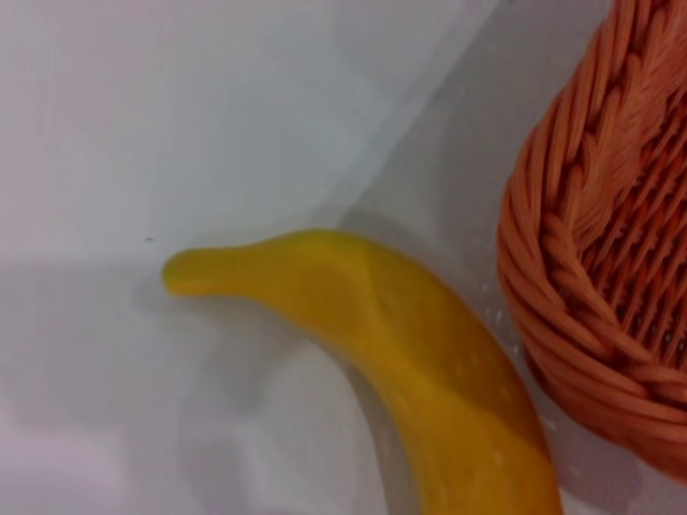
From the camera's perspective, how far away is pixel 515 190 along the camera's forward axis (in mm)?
141

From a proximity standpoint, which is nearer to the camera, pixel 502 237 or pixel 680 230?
pixel 502 237

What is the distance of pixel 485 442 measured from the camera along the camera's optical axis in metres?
0.173

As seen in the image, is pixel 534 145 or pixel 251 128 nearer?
pixel 534 145

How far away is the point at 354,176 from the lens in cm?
23.5

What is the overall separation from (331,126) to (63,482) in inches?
5.77

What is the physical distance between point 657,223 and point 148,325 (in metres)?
0.169

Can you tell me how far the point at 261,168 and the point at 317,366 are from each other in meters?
0.073

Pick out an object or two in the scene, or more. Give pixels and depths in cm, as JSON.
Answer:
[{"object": "banana", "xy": [429, 354], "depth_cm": 17.9}]

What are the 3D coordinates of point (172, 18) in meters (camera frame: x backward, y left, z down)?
(-0.249, 0.062, -0.091)

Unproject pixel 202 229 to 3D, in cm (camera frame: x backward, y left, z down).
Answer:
(-22.3, 4.6, -1.1)

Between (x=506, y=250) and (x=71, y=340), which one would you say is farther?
(x=71, y=340)

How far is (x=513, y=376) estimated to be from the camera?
18.7cm

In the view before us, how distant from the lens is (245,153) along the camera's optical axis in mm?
234

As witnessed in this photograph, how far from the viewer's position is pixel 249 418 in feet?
0.669

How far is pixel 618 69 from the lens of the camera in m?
0.158

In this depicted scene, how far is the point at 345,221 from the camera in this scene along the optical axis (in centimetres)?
22.9

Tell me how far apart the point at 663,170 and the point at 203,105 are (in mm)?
162
